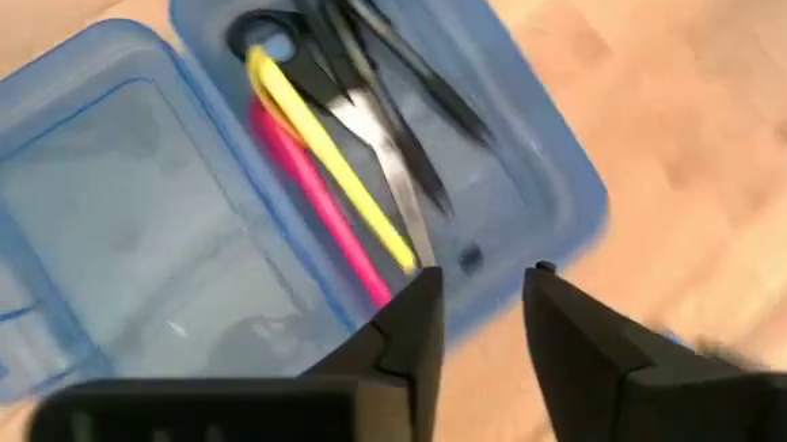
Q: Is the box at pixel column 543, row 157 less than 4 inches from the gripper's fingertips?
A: No
